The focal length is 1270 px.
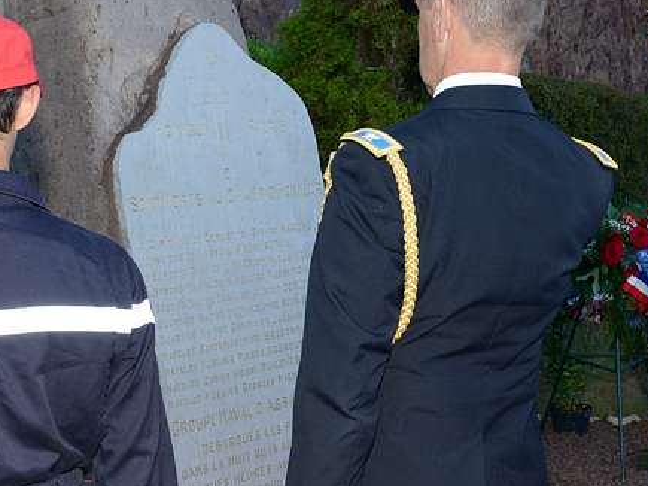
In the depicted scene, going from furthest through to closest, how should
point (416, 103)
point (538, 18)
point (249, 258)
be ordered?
1. point (416, 103)
2. point (249, 258)
3. point (538, 18)

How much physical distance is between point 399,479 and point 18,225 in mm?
930

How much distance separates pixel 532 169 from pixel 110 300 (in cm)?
94

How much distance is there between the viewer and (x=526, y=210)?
8.84 ft

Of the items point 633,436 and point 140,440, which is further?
point 633,436

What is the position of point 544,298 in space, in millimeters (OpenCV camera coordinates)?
(486, 123, 2780)

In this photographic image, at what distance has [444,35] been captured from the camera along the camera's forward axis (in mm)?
2785

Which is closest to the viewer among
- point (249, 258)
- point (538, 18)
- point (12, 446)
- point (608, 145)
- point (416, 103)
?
point (12, 446)

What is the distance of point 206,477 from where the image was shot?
5.41 m

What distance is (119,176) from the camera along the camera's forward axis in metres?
5.08

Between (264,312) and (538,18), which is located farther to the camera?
(264,312)

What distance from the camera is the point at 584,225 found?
285cm

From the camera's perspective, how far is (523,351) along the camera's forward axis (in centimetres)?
280

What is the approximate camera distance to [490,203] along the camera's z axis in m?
2.64

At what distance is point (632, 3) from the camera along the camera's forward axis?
27654 millimetres

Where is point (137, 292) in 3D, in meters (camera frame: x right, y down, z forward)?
(-0.37, 0.10, 2.52)

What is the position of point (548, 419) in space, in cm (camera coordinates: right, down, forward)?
(138, 108, 777)

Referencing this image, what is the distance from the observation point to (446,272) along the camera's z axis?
2.58 metres

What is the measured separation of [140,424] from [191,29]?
10.9ft

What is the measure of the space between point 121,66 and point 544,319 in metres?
3.07

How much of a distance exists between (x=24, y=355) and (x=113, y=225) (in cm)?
280

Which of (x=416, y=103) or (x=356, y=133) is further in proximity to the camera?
(x=416, y=103)

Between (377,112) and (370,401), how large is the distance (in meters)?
4.70
